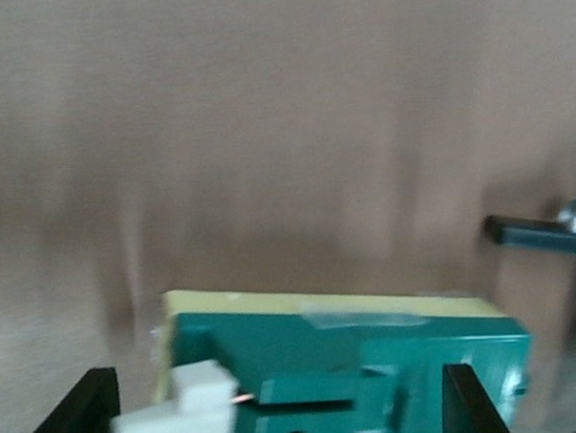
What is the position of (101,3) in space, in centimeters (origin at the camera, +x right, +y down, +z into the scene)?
(-4.9, -5.6, 14.3)

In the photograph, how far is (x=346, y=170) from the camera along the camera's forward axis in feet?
0.58

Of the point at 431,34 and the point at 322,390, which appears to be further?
the point at 431,34

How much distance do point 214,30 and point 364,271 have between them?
0.304 ft

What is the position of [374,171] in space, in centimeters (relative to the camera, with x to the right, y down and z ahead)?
(2.9, -1.5, 18.0)

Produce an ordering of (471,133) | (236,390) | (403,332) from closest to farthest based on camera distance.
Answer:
(236,390), (403,332), (471,133)

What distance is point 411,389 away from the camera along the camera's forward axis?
165 millimetres

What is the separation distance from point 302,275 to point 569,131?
0.380 feet

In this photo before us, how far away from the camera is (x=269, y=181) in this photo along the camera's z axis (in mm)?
170

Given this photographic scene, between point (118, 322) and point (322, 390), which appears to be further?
point (118, 322)

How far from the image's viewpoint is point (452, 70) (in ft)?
0.59

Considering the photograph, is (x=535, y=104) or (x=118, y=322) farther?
(x=535, y=104)

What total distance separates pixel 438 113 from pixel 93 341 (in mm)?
130

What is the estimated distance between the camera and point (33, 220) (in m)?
0.15

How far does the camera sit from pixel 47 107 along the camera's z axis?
0.15m

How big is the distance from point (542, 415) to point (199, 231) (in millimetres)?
173

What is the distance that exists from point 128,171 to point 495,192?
5.02 inches

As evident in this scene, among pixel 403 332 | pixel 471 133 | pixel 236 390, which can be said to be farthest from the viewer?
pixel 471 133

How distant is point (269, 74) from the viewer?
0.528ft

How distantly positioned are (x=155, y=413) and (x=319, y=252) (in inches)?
2.87

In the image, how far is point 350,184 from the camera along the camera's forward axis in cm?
17.8

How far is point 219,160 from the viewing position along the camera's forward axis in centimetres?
16.3

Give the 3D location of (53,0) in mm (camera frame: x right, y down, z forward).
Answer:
(-60, -55, 139)
